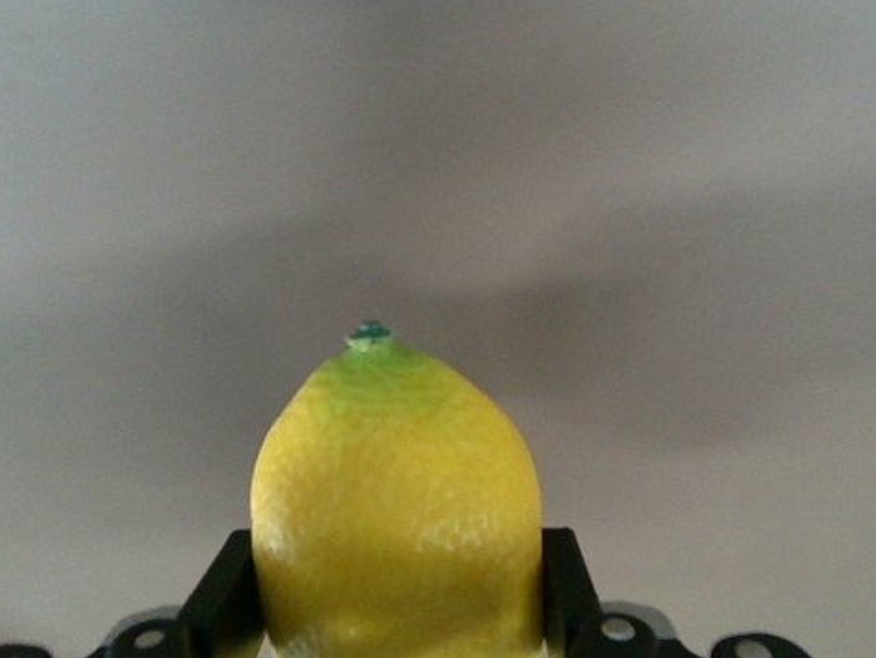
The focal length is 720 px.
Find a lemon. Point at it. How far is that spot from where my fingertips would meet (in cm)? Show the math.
Where the fingertips would meet: at (403, 555), depth: about 16.4 cm
Lemon: at (395, 495), depth: about 13.2 cm
Forward = object depth - fingertip depth = 13.2 - 16.4 = -3.2 cm
Right of the fingertips: about 0.1 cm
Down from the fingertips: about -2.2 cm
Straight-line distance = sqrt(forward^2 + right^2 + down^2) = sqrt((-3.2)^2 + 0.1^2 + (-2.2)^2) = 3.9 cm
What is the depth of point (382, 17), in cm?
17.6
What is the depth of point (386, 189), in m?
0.202
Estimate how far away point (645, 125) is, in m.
0.179
